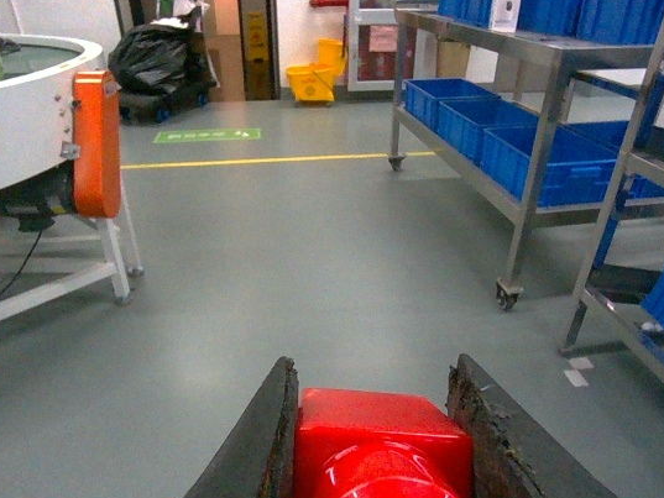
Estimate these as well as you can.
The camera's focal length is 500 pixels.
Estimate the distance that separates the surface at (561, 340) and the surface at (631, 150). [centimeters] 64.7 cm
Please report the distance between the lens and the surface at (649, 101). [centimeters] 122.8 cm
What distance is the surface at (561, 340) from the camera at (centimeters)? 161.8 cm
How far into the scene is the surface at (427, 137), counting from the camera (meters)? 2.494 m
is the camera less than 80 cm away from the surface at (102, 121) No
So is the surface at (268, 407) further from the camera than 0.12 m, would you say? No
